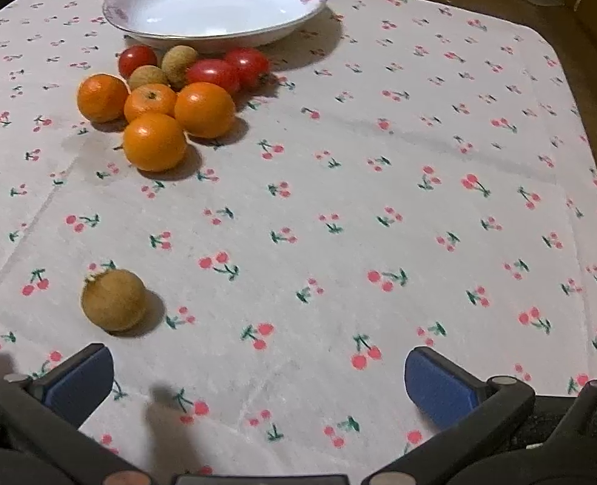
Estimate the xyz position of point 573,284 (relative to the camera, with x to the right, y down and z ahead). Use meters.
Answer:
(0.154, 0.023, 0.219)

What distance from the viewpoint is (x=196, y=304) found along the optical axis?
0.200 m

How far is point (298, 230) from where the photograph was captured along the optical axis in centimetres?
22.9

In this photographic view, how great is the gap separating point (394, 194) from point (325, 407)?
126 millimetres

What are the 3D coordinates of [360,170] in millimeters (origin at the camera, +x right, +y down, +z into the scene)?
(36, -41, 257)

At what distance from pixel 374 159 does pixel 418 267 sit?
76mm

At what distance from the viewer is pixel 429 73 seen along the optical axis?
32.5 cm

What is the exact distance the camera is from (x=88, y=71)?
303mm

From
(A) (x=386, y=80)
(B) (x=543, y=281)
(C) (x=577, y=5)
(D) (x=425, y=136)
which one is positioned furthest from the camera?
(C) (x=577, y=5)

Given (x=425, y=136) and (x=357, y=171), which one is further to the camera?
(x=425, y=136)

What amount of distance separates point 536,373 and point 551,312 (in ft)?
0.122

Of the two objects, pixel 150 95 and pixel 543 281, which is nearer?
pixel 543 281

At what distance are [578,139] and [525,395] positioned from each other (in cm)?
29.1

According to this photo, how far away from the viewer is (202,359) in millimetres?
185

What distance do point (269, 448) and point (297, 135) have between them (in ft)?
0.595

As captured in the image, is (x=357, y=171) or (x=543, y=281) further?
(x=357, y=171)

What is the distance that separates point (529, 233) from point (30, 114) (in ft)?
1.102

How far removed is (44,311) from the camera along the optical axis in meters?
0.190

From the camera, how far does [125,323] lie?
0.181m

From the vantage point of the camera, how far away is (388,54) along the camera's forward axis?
33.8 cm

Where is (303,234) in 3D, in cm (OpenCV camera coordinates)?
(0.2, -0.4, 22.8)

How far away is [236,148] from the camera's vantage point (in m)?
0.261

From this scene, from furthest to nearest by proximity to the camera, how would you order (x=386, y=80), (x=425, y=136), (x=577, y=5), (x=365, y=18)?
(x=577, y=5) → (x=365, y=18) → (x=386, y=80) → (x=425, y=136)
